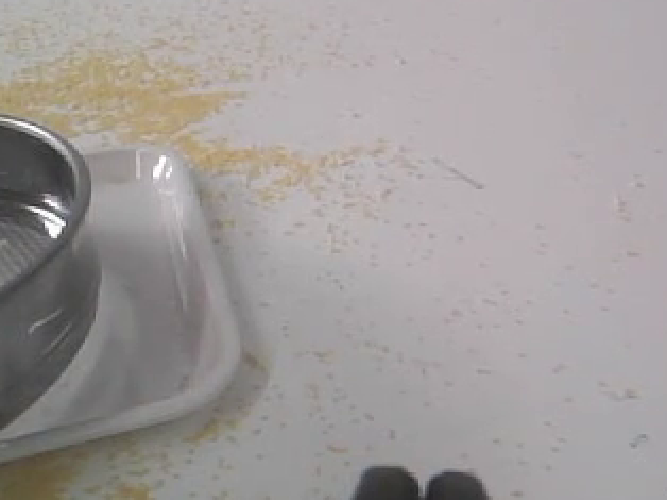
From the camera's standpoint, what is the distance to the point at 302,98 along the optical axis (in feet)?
1.86

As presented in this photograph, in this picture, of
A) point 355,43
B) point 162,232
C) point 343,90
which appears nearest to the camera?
point 162,232

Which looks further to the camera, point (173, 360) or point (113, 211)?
point (113, 211)

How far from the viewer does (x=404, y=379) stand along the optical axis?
37.8 cm

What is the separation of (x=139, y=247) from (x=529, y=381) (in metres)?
0.18

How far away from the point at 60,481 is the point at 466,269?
177 millimetres

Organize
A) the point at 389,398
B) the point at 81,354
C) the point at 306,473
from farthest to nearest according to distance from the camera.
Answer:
the point at 81,354 → the point at 389,398 → the point at 306,473

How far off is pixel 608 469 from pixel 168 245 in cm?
21.4

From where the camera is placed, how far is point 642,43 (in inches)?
23.15

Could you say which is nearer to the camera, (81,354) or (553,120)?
(81,354)

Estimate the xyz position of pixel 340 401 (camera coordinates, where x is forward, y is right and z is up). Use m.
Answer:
(0.371, 0.003, -0.054)

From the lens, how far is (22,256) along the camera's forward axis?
1.471ft

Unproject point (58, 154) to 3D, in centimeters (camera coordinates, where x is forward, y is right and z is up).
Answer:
(42.5, -10.7, 3.7)

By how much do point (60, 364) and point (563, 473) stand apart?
176 mm

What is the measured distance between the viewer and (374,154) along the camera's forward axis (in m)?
0.51

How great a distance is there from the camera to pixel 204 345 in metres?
0.40

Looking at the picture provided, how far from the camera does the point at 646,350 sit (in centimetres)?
38.0

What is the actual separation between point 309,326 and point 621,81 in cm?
25.1

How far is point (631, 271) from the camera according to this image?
1.373 feet

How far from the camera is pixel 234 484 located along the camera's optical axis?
34.4 centimetres

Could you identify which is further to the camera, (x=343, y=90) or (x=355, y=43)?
(x=355, y=43)

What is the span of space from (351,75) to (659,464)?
316 millimetres

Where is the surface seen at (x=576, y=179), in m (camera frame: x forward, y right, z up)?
(0.479, 0.113, 0.033)
